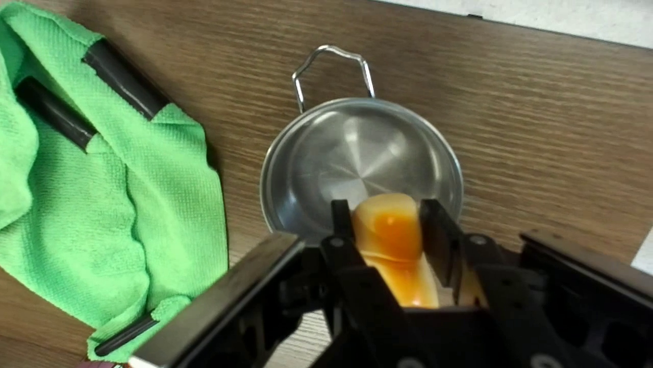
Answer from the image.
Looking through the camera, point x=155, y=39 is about 8 in away.
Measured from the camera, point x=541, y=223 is 8 in away.
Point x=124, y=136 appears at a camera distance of 9 in.
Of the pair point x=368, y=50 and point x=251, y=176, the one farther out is point x=251, y=176.
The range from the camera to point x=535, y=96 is 7 in.
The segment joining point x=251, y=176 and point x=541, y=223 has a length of 7 in.
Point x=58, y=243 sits 10 in from the camera.
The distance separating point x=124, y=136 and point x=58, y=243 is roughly 4 in.
